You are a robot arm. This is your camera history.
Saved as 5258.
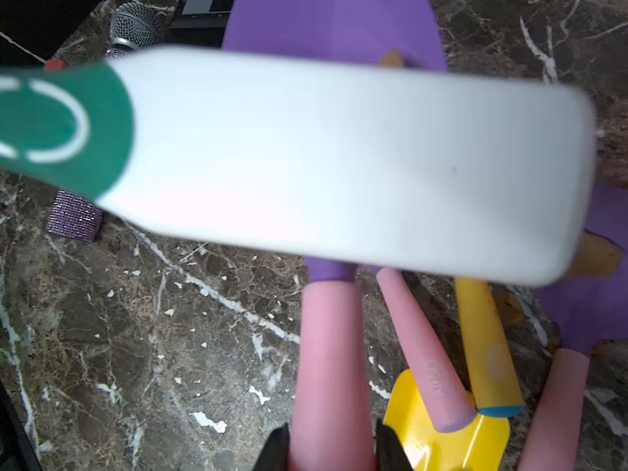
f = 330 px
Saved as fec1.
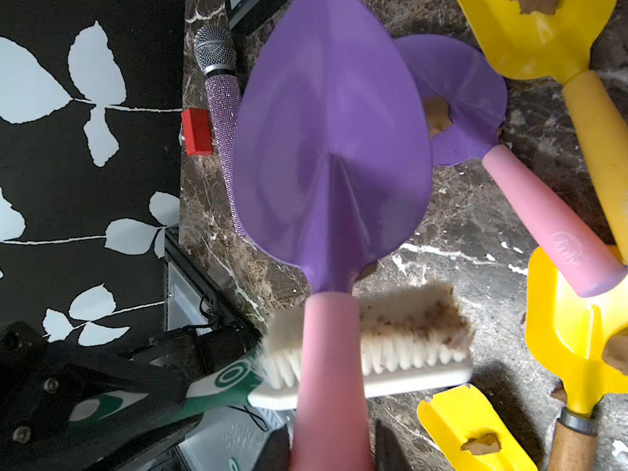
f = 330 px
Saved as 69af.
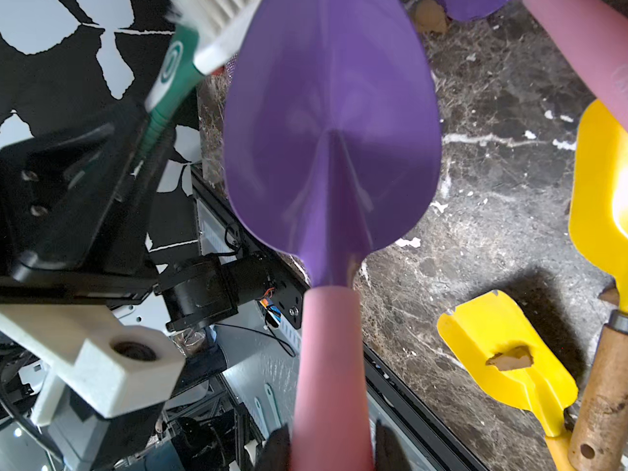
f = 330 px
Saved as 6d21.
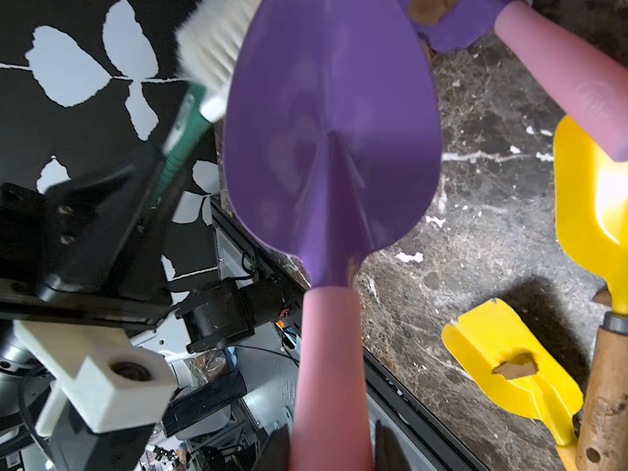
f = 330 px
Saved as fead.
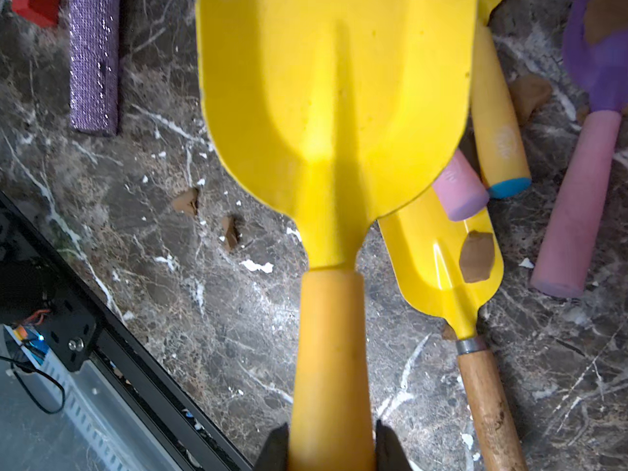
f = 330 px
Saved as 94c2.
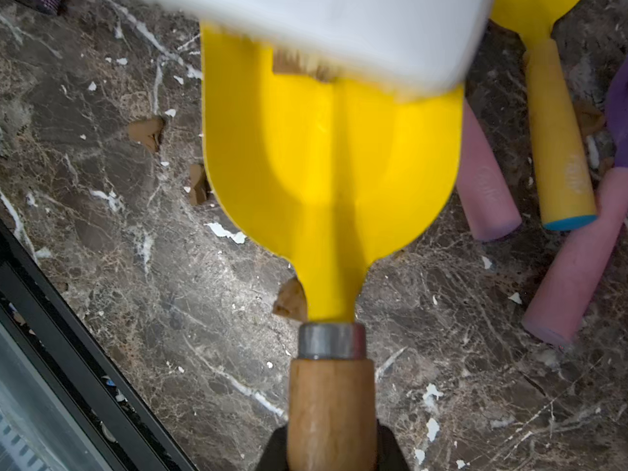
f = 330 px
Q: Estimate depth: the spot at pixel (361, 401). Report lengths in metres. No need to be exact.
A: 0.07 m
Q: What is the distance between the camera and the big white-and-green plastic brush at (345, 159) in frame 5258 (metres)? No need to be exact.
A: 0.06 m
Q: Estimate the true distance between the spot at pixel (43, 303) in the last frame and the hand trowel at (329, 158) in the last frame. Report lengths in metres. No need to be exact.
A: 0.30 m
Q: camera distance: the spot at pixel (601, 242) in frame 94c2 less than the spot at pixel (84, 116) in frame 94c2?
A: yes
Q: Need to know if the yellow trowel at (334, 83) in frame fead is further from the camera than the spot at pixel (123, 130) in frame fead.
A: no
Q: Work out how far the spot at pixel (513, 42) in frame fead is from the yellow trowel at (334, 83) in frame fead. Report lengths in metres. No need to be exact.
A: 0.19 m
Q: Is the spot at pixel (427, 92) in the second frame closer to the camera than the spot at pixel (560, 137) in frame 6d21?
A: no
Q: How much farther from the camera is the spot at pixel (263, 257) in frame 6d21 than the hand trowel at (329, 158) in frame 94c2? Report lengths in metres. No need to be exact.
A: 0.47 m
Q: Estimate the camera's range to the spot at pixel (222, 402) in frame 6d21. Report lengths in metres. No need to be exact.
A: 0.81 m
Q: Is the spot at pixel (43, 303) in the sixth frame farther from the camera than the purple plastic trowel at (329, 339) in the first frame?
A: yes
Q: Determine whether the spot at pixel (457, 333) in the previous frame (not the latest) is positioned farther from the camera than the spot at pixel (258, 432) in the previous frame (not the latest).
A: no
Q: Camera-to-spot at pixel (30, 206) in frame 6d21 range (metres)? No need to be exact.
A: 0.19 m
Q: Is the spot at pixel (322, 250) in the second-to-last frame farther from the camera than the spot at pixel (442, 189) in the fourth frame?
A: no
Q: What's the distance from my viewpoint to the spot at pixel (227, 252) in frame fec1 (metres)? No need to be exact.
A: 0.52 m
